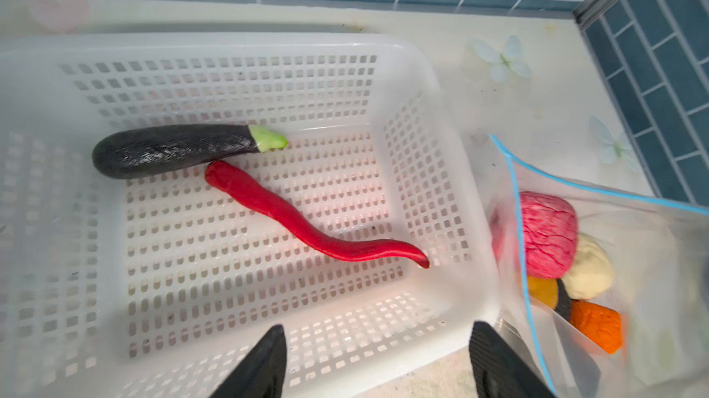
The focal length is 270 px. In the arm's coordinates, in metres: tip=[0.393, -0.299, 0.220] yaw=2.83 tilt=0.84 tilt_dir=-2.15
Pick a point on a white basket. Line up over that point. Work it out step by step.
White basket: at (211, 40)
Going straight down, the gripper lands at: (319, 298)
Error right in the picture ≈ -0.108 m
Error up in the picture ≈ 0.191 m
Picture right, in the arm's axes = (cos(yaw), sin(yaw)) = (cos(2.83), sin(2.83)) = (-0.952, 0.307)
Picture up, in the arm's axes = (-sin(yaw), cos(yaw)) = (-0.307, -0.952)
Move = error right × picture right + error up × picture up = -0.108 × (-0.952, 0.307) + 0.191 × (-0.307, -0.952) = (0.044, -0.215) m
Goal = tip + move = (0.393, -0.299) + (0.044, -0.215) = (0.437, -0.514) m
Distance to move = √(0.044² + (-0.215)²) = 0.219 m
Lined up before the move (within 0.02 m)? 0.219 ≥ 0.02, so no
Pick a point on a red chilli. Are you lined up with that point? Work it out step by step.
Red chilli: at (302, 225)
Going straight down, the gripper lands at: (319, 298)
Error right in the picture ≈ -0.024 m
Error up in the picture ≈ 0.067 m
Picture right, in the arm's axes = (cos(yaw), sin(yaw)) = (cos(2.83), sin(2.83)) = (-0.952, 0.307)
Picture up, in the arm's axes = (-sin(yaw), cos(yaw)) = (-0.307, -0.952)
Move = error right × picture right + error up × picture up = -0.024 × (-0.952, 0.307) + 0.067 × (-0.307, -0.952) = (0.002, -0.071) m
Goal = tip + move = (0.393, -0.299) + (0.002, -0.071) = (0.395, -0.370) m
Distance to move = √(0.002² + (-0.071)²) = 0.071 m
Lined up (within 0.02 m)? 0.071 ≥ 0.02, so no
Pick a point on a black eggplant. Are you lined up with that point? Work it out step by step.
Black eggplant: at (168, 150)
Going straight down, the gripper lands at: (319, 298)
Error right in the picture ≈ -0.149 m
Error up in the picture ≈ 0.126 m
Picture right, in the arm's axes = (cos(yaw), sin(yaw)) = (cos(2.83), sin(2.83)) = (-0.952, 0.307)
Picture up, in the arm's axes = (-sin(yaw), cos(yaw)) = (-0.307, -0.952)
Move = error right × picture right + error up × picture up = -0.149 × (-0.952, 0.307) + 0.126 × (-0.307, -0.952) = (0.103, -0.166) m
Goal = tip + move = (0.393, -0.299) + (0.103, -0.166) = (0.496, -0.465) m
Distance to move = √(0.103² + (-0.166)²) = 0.195 m
Lined up (within 0.02 m)? 0.195 ≥ 0.02, so no
